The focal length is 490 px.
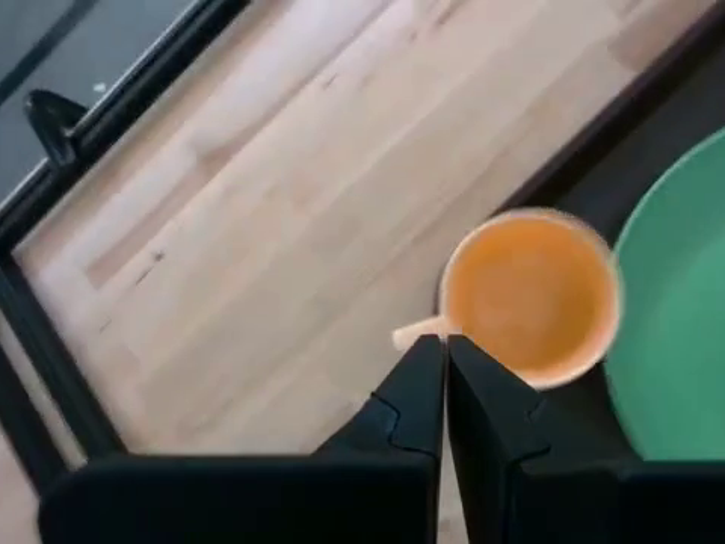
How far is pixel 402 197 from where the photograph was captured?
1.168 feet

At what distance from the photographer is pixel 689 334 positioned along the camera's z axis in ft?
0.922

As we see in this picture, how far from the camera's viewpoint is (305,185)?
1.250 ft

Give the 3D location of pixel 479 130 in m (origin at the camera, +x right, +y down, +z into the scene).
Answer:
(0.084, -0.101, 0.344)

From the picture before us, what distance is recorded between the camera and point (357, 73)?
1.242ft

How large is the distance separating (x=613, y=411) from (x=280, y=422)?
0.231 meters

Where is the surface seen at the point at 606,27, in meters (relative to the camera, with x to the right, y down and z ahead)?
(0.169, -0.169, 0.325)

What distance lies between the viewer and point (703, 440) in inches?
10.73

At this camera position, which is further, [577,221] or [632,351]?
[577,221]

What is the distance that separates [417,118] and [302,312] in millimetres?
166

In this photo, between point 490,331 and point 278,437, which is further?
point 278,437

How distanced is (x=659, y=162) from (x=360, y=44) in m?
0.234

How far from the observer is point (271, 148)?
394 mm

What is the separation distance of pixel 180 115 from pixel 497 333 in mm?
325

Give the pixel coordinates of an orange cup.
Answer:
(532,295)

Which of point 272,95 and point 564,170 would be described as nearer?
point 564,170

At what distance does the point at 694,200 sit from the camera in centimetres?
27.4

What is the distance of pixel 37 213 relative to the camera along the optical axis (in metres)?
0.453
